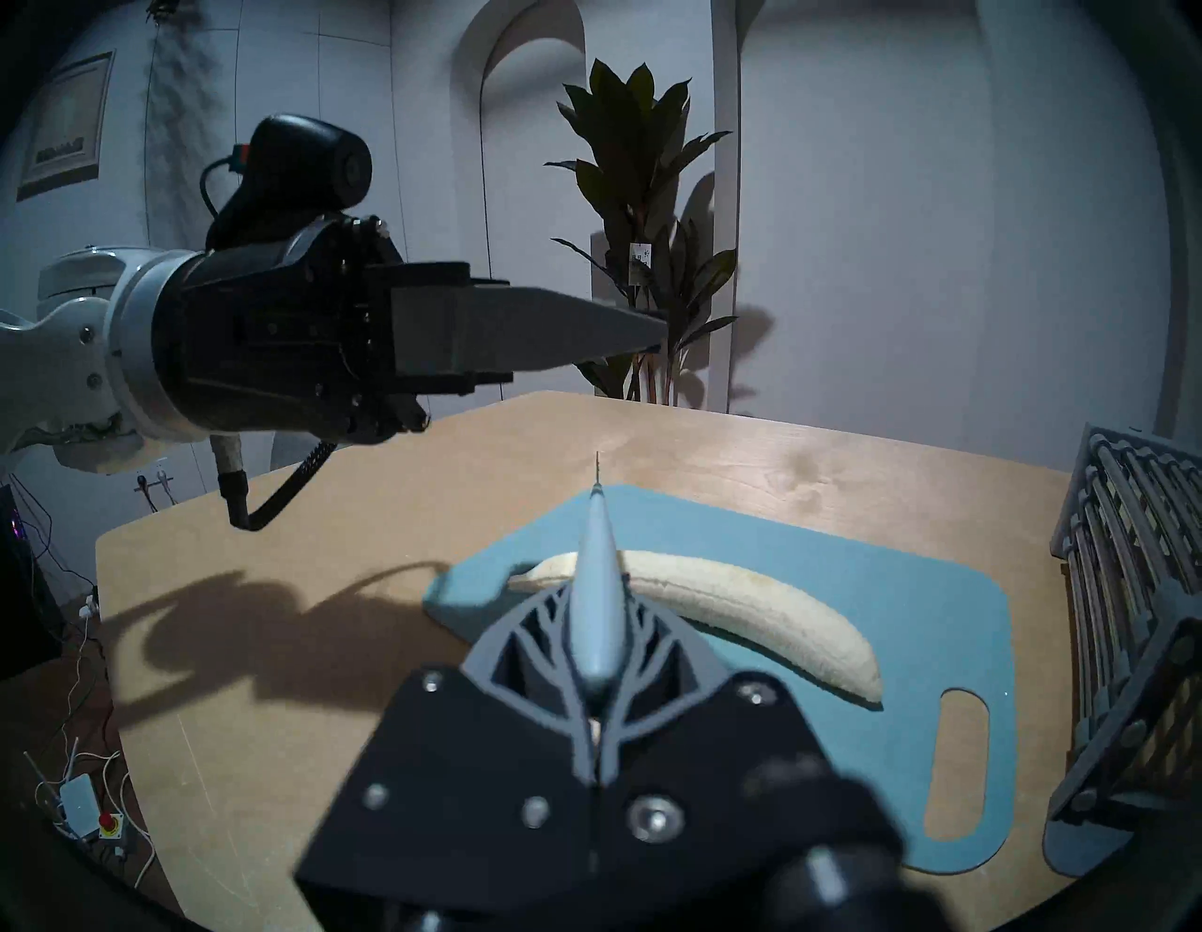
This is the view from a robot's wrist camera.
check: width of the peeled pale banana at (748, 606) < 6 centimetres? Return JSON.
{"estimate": true}

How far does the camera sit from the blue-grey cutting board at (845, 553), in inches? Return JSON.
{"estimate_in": 10}

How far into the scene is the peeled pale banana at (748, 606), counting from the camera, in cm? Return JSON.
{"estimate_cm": 19}

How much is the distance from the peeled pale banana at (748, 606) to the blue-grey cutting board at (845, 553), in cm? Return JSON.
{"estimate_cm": 11}

